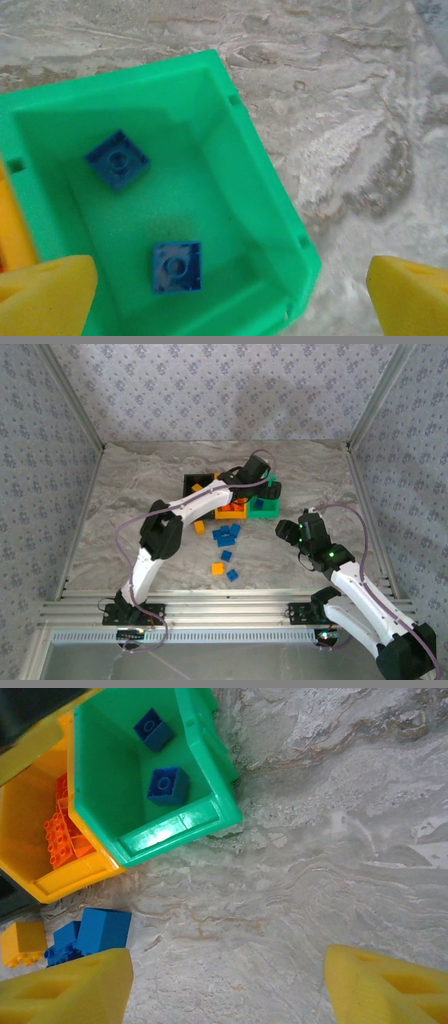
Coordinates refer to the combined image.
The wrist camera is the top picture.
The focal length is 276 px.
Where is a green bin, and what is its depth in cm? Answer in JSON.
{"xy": [231, 182], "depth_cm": 19.4}
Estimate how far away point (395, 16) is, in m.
0.350
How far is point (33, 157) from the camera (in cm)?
12.6
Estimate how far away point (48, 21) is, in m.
0.218
